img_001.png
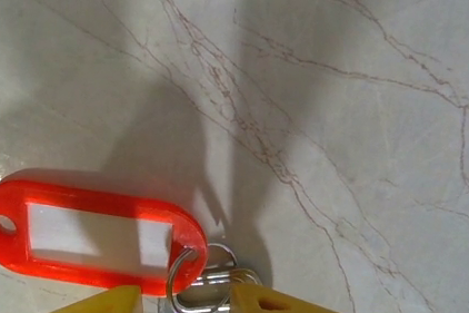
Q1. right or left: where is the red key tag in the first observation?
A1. Left.

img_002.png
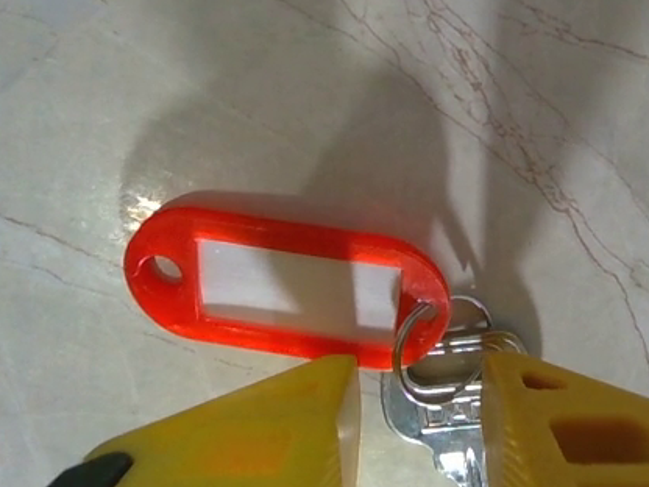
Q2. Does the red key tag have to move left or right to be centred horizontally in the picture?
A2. Right.

